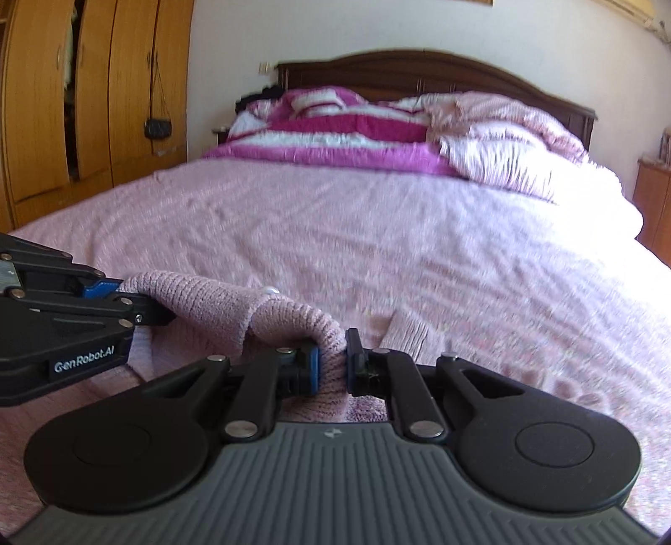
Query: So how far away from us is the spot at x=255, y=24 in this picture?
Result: approx. 1.763 metres
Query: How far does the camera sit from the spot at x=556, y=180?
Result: approx. 0.871 metres
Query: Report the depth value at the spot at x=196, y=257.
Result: approx. 0.371 metres
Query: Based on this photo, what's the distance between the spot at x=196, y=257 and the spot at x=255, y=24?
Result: approx. 2.276 metres
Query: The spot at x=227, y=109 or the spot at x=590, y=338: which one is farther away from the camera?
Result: the spot at x=227, y=109
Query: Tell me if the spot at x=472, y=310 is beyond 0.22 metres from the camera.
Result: yes
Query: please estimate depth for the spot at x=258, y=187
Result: approx. 0.756 metres
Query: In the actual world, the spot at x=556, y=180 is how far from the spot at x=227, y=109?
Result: approx. 2.240 metres
